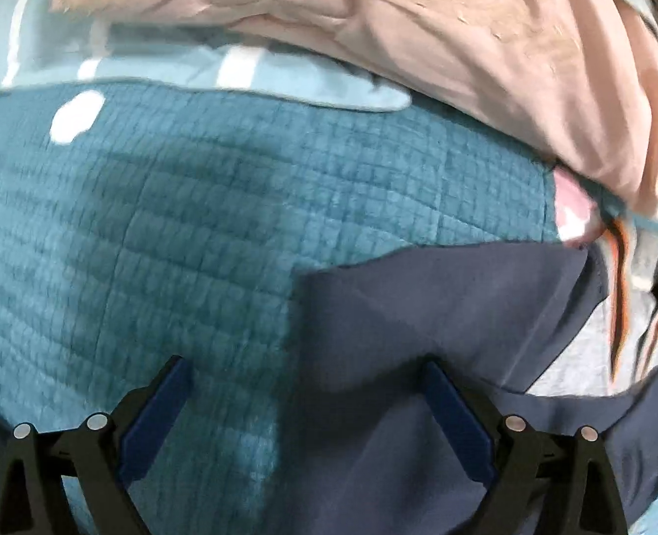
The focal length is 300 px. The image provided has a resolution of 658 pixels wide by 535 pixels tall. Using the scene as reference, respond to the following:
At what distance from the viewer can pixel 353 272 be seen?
119mm

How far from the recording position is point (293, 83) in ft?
0.415

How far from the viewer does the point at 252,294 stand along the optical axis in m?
0.114

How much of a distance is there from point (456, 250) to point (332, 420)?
0.287 ft

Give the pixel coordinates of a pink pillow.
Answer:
(405,32)

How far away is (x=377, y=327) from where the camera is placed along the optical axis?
0.116 m

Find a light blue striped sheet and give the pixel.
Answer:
[158,66]

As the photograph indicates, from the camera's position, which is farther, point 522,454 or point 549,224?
point 549,224

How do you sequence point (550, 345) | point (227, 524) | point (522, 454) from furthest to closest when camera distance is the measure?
1. point (550, 345)
2. point (227, 524)
3. point (522, 454)

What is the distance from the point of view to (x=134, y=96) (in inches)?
4.70

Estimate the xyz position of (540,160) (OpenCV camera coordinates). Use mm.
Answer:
(129, -65, 142)

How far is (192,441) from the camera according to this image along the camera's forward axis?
0.100 metres

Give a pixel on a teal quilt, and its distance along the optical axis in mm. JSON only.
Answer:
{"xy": [148, 253], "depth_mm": 113}

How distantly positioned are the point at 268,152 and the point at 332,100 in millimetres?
41

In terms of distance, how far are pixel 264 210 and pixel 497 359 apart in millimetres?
122

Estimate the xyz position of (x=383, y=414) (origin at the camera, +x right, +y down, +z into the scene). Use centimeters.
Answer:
(2.3, 5.8, 11.0)

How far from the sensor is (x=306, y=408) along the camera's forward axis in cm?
10.8

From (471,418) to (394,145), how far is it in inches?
4.51

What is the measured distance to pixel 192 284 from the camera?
0.112 m

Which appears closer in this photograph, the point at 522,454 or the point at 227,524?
the point at 522,454
